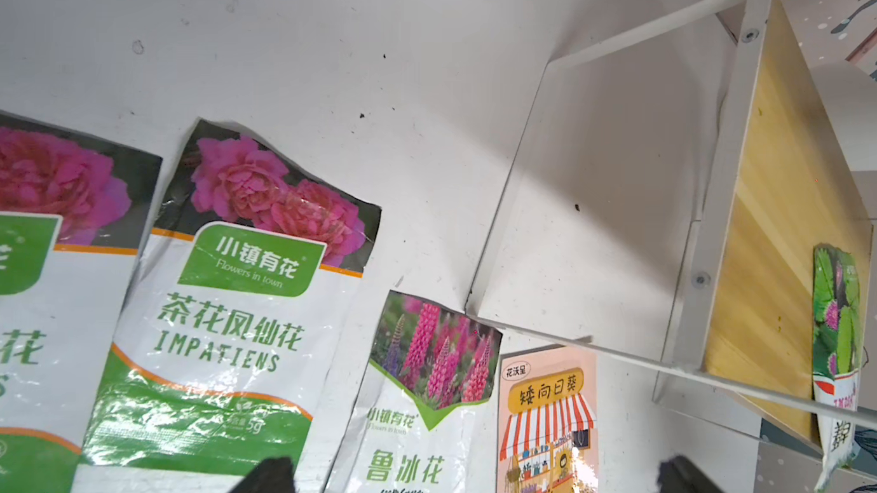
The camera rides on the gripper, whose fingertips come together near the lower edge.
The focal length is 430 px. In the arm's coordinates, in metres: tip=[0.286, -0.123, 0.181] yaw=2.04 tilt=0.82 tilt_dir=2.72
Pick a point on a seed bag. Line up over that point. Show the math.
Seed bag: pixel (260, 244)
Where the gripper would land: (270, 339)
Error right in the picture: about -0.006 m
Error up in the picture: about 0.047 m
Picture right, in the arm's axes = (cos(yaw), sin(yaw)) = (cos(2.04), sin(2.04)) = (-0.452, 0.892)
Picture up, in the arm's axes = (-sin(yaw), cos(yaw)) = (-0.892, -0.452)
Move = error right * picture right + error up * picture up = -0.006 * (-0.452, 0.892) + 0.047 * (-0.892, -0.452) = (-0.039, -0.027) m
Goal = tip + move = (0.286, -0.123) + (-0.039, -0.027) = (0.247, -0.150) m
Distance to move = sqrt((-0.039)^2 + (-0.027)^2) = 0.047 m
Already lined up (within 0.02 m)? 0.047 >= 0.02, so no
